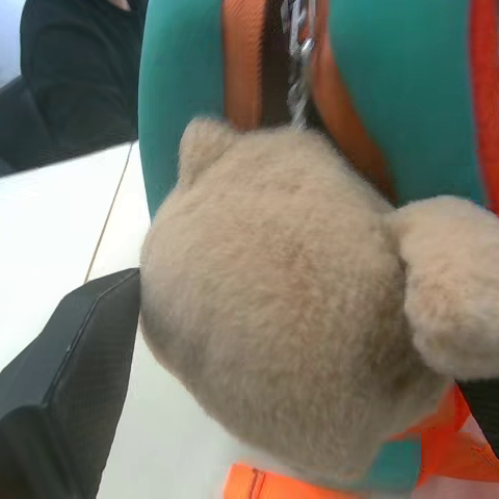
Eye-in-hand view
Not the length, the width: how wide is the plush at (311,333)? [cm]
The plush at (311,333) is approximately 7.2 cm in width.
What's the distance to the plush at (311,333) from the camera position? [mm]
From the lens, the plush at (311,333) is about 65 mm away.
